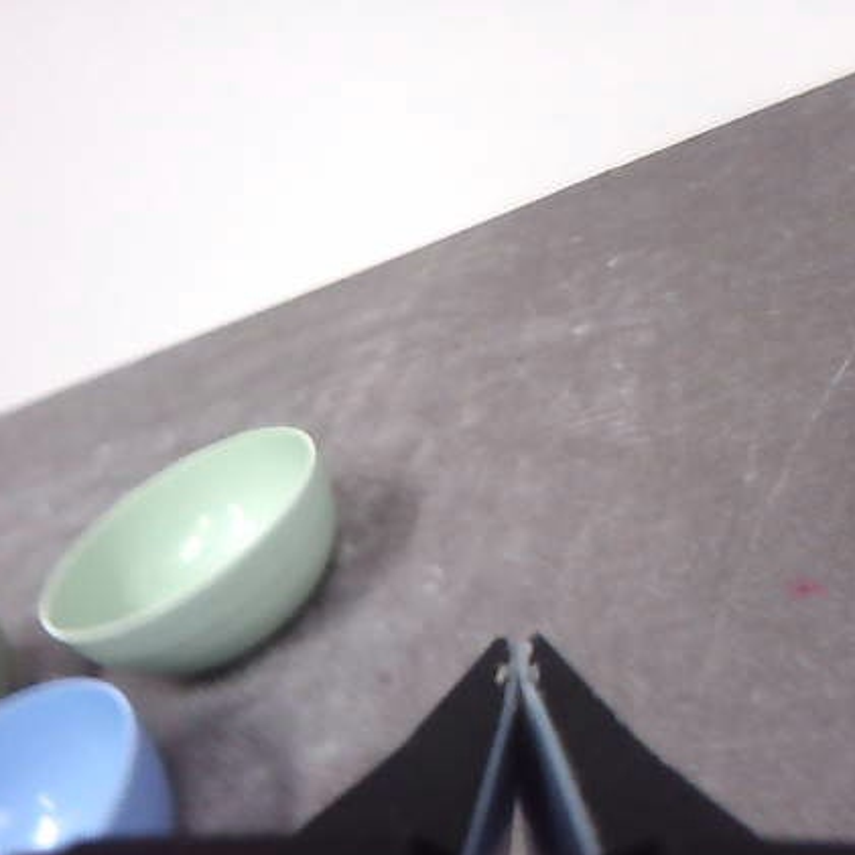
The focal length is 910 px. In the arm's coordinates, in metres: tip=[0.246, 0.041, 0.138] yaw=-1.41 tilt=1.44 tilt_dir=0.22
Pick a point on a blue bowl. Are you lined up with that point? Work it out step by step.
Blue bowl: pixel (7, 811)
Spot straight below the gripper: below the image
Gap right in the image ≈ -0.246 m
Gap up in the image ≈ 0.134 m
Image right, in the arm's axes = (cos(yaw), sin(yaw)) = (cos(-1.41), sin(-1.41)) = (0.160, -0.987)
Image up, in the arm's axes = (-sin(yaw), cos(yaw)) = (0.987, 0.160)
Move = gap right × image right + gap up × image up = -0.246 × (0.160, -0.987) + 0.134 × (0.987, 0.160) = (0.093, 0.264) m
New position = tip + move = (0.246, 0.041) + (0.093, 0.264) = (0.339, 0.305) m
Length of the move = √(0.093² + 0.264²) = 0.280 m
Lined up (within 0.02 m)? 0.280 ≥ 0.02, so no
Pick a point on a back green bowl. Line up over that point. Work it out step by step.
Back green bowl: pixel (202, 553)
Spot straight below the gripper: below the image
Gap right in the image ≈ -0.212 m
Gap up in the image ≈ 0.284 m
Image right, in the arm's axes = (cos(yaw), sin(yaw)) = (cos(-1.41), sin(-1.41)) = (0.160, -0.987)
Image up, in the arm's axes = (-sin(yaw), cos(yaw)) = (0.987, 0.160)
Move = gap right × image right + gap up × image up = -0.212 × (0.160, -0.987) + 0.284 × (0.987, 0.160) = (0.246, 0.255) m
New position = tip + move = (0.246, 0.041) + (0.246, 0.255) = (0.492, 0.296) m
Length of the move = √(0.246² + 0.255²) = 0.354 m
Already lined up (within 0.02 m)? 0.354 ≥ 0.02, so no
